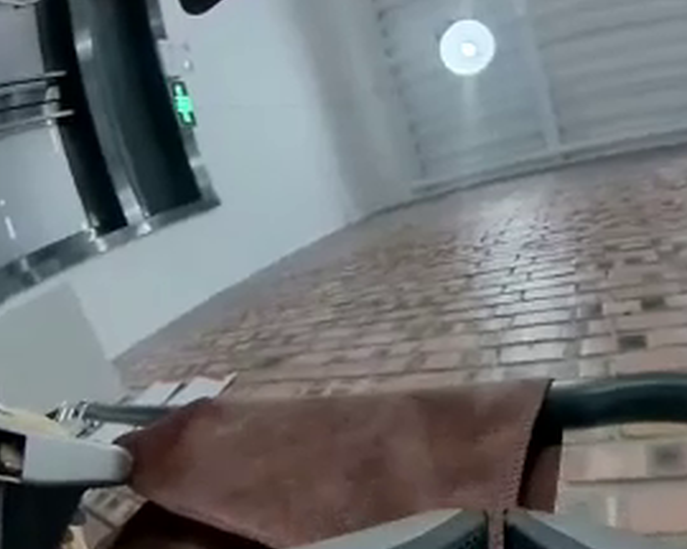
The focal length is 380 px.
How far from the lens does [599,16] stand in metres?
3.043

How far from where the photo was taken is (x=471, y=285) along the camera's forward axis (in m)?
0.951

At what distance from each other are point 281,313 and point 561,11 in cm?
420.0

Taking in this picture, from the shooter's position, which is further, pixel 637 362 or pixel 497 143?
pixel 497 143

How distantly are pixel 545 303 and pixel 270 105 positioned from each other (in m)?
3.354

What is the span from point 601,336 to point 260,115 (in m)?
3.411

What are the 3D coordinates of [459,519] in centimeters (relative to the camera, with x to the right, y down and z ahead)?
(2.8, 6.9, 9.2)

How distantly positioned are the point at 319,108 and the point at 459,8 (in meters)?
1.898

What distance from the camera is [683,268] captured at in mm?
572

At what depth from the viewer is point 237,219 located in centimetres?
307.9

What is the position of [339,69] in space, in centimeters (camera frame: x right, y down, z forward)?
(-15.1, -227.7, 424.0)

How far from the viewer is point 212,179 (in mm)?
2951

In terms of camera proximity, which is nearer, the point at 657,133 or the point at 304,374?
the point at 304,374

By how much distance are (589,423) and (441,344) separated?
592 millimetres

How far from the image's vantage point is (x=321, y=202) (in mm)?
3812

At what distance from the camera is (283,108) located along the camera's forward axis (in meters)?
3.580

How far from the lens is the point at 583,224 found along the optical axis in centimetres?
110.4

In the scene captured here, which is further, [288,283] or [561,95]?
[561,95]

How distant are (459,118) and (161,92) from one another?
300.9 cm

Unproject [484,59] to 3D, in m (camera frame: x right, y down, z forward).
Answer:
(1.191, -2.086, 3.270)

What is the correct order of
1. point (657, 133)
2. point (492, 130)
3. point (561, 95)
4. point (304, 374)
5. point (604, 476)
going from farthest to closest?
point (492, 130) > point (561, 95) > point (657, 133) > point (304, 374) > point (604, 476)

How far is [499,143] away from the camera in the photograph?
157.68 inches

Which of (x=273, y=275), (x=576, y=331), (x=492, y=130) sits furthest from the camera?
(x=492, y=130)
